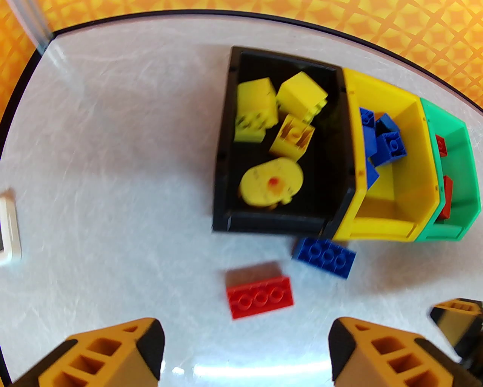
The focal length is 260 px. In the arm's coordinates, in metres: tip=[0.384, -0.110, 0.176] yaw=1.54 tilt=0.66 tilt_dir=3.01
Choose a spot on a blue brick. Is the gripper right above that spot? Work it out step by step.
Blue brick: pixel (324, 254)
Where the gripper would land: (213, 276)
Gap right in the picture ≈ 0.116 m
Gap up in the picture ≈ 0.021 m
Picture right, in the arm's axes = (cos(yaw), sin(yaw)) = (cos(1.54), sin(1.54)) = (0.031, 1.000)
Picture up, in the arm's axes = (-sin(yaw), cos(yaw)) = (-1.000, 0.031)
Move = gap right * picture right + gap up * picture up = 0.116 * (0.031, 1.000) + 0.021 * (-1.000, 0.031) = (-0.017, 0.117) m
Goal = tip + move = (0.384, -0.110) + (-0.017, 0.117) = (0.367, 0.007) m
Distance to move = sqrt((-0.017)^2 + 0.117^2) = 0.118 m
Lined up (within 0.02 m)? 0.118 >= 0.02, so no
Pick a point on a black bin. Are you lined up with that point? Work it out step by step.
Black bin: pixel (300, 217)
Where the gripper would land: (213, 276)
Gap right in the picture ≈ 0.077 m
Gap up in the picture ≈ 0.056 m
Picture right, in the arm's axes = (cos(yaw), sin(yaw)) = (cos(1.54), sin(1.54)) = (0.031, 1.000)
Picture up, in the arm's axes = (-sin(yaw), cos(yaw)) = (-1.000, 0.031)
Move = gap right * picture right + gap up * picture up = 0.077 * (0.031, 1.000) + 0.056 * (-1.000, 0.031) = (-0.054, 0.079) m
Goal = tip + move = (0.384, -0.110) + (-0.054, 0.079) = (0.330, -0.031) m
Distance to move = sqrt((-0.054)^2 + 0.079^2) = 0.096 m
Lined up (within 0.02 m)? 0.096 >= 0.02, so no
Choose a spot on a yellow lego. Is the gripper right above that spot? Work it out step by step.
Yellow lego: pixel (300, 97)
Where the gripper would land: (213, 276)
Gap right in the picture ≈ 0.080 m
Gap up in the picture ≈ 0.172 m
Picture right, in the arm's axes = (cos(yaw), sin(yaw)) = (cos(1.54), sin(1.54)) = (0.031, 1.000)
Picture up, in the arm's axes = (-sin(yaw), cos(yaw)) = (-1.000, 0.031)
Move = gap right * picture right + gap up * picture up = 0.080 * (0.031, 1.000) + 0.172 * (-1.000, 0.031) = (-0.170, 0.085) m
Goal = tip + move = (0.384, -0.110) + (-0.170, 0.085) = (0.214, -0.025) m
Distance to move = sqrt((-0.170)^2 + 0.085^2) = 0.190 m
Lined up (within 0.02 m)? 0.190 >= 0.02, so no
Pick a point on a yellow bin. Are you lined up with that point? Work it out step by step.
Yellow bin: pixel (398, 206)
Where the gripper would land: (213, 276)
Gap right in the picture ≈ 0.232 m
Gap up in the picture ≈ 0.074 m
Picture right, in the arm's axes = (cos(yaw), sin(yaw)) = (cos(1.54), sin(1.54)) = (0.031, 1.000)
Picture up, in the arm's axes = (-sin(yaw), cos(yaw)) = (-1.000, 0.031)
Move = gap right * picture right + gap up * picture up = 0.232 * (0.031, 1.000) + 0.074 * (-1.000, 0.031) = (-0.067, 0.234) m
Goal = tip + move = (0.384, -0.110) + (-0.067, 0.234) = (0.317, 0.124) m
Distance to move = sqrt((-0.067)^2 + 0.234^2) = 0.243 m
Lined up (within 0.02 m)? 0.243 >= 0.02, so no
